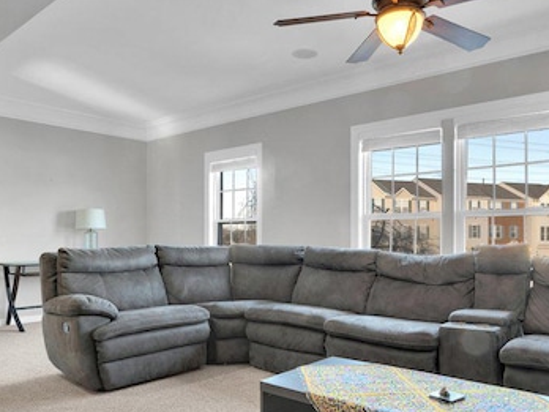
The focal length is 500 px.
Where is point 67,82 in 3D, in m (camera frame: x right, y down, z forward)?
(-2.29, -1.34, 5.76)

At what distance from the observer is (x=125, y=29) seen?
437 cm

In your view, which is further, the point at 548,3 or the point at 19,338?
the point at 19,338

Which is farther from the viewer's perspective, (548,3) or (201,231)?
(201,231)

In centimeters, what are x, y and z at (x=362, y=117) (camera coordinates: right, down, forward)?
(90, -89, 522)

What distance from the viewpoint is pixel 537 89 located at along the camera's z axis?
163 inches

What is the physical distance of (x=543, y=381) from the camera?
2.63 m

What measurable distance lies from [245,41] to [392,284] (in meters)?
2.47

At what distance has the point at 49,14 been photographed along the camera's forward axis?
4173 millimetres

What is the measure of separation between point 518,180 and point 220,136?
146 inches

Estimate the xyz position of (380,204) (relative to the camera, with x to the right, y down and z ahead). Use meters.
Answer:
(1.08, 0.00, 5.08)

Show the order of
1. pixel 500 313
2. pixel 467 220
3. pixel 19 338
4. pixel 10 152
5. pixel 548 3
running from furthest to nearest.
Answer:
pixel 10 152
pixel 19 338
pixel 467 220
pixel 548 3
pixel 500 313

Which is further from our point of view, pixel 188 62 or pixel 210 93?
pixel 210 93

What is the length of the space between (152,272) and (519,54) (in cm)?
366

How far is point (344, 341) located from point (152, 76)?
3.58m

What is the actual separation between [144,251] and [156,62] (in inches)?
75.5

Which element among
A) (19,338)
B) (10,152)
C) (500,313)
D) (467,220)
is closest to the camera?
(500,313)

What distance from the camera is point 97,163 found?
7.11 m

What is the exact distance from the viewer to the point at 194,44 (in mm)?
4673

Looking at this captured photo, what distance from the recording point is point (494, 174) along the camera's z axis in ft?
14.3

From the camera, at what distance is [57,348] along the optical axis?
3.69 meters

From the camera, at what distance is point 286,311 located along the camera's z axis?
399cm

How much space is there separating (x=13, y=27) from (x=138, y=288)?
2.18 metres
